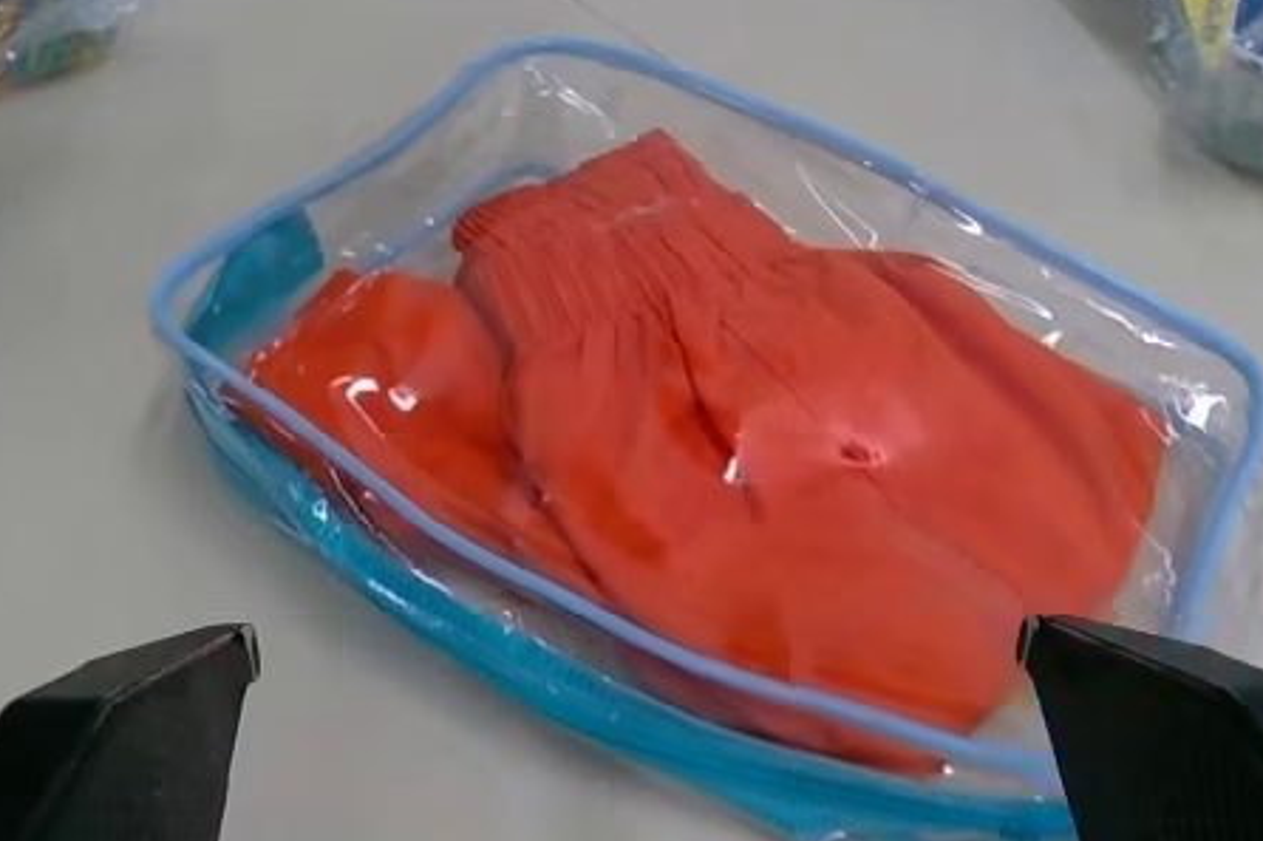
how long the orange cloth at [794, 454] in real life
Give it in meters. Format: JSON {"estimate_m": 0.177}
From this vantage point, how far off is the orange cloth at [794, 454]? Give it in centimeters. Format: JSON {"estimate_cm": 26.3}
